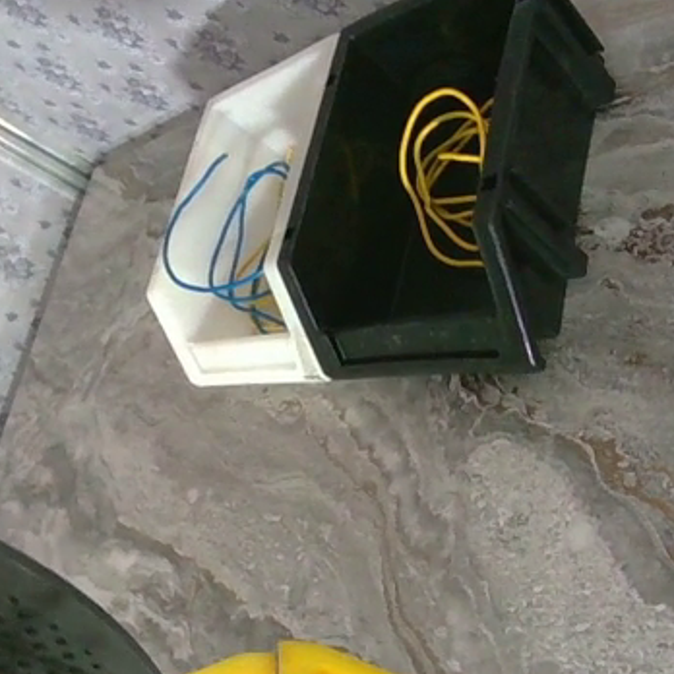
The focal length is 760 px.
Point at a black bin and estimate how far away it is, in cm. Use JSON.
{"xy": [359, 214], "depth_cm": 39.3}
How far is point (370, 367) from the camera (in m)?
0.366
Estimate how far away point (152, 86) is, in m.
0.696
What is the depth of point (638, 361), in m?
0.302
